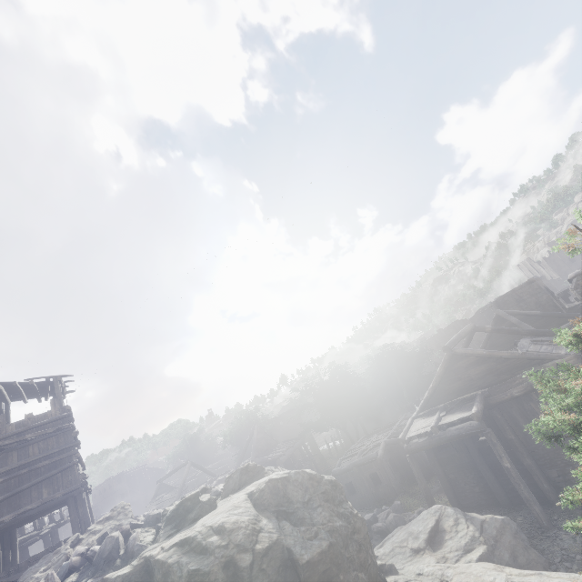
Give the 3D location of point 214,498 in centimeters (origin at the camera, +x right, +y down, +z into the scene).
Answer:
(-231, 624, 874)

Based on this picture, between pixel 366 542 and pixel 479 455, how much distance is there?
10.5 m

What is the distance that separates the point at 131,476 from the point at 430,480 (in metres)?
65.9

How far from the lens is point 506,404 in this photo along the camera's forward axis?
579 inches

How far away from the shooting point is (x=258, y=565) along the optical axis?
5938 mm

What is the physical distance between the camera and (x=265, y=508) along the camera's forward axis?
25.5 feet

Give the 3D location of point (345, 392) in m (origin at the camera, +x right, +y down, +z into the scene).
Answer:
(7.72, 14.46, 41.50)

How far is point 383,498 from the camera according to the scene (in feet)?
70.9

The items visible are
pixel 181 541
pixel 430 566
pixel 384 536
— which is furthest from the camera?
pixel 384 536

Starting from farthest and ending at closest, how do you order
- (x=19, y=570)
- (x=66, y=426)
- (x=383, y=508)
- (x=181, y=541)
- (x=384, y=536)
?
(x=383, y=508), (x=384, y=536), (x=66, y=426), (x=19, y=570), (x=181, y=541)

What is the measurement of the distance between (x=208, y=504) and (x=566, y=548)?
1290 centimetres

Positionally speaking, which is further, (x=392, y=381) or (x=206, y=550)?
(x=392, y=381)

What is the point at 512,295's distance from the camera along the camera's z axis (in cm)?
3272

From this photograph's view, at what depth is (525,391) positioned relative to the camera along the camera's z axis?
46.1 feet

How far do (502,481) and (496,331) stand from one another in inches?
332

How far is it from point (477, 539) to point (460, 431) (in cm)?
419

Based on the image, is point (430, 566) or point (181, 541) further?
point (430, 566)

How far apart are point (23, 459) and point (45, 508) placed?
240 centimetres

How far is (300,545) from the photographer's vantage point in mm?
6660

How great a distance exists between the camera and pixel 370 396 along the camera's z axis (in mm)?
41000

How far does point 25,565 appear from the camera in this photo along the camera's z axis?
11461mm

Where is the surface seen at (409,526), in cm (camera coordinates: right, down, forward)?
(535, 1060, 1312)

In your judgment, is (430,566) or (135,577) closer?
(135,577)
